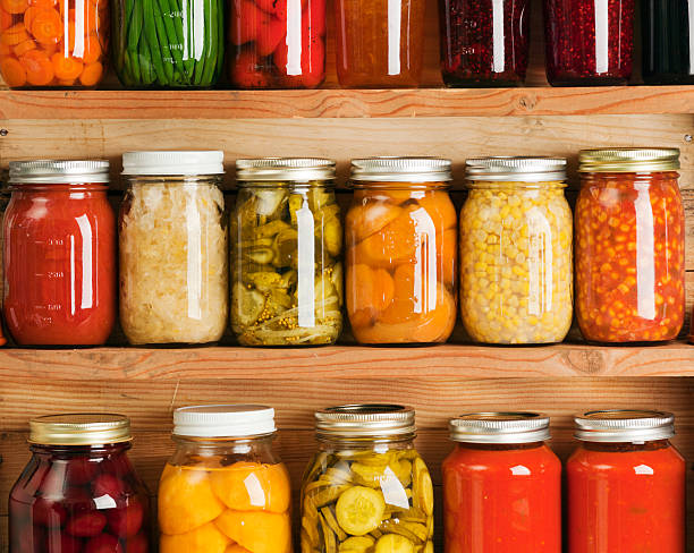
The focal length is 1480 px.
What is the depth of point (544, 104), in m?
1.007
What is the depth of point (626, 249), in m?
1.017
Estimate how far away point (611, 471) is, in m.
1.026
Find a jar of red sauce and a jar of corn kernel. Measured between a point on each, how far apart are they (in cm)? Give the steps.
Jar of red sauce: at (629, 246), depth ≈ 101.7 cm
Jar of corn kernel: at (515, 251), depth ≈ 101.7 cm
Gap in the image plane ≈ 7.9 cm
Depth gap = 101.7 - 101.7 = 0.0 cm
Total distance = √(gap in the image plane² + depth gap²) = √(7.9² + 0.0²) = 7.9 cm
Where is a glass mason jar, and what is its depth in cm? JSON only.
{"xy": [174, 247], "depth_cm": 102.4}
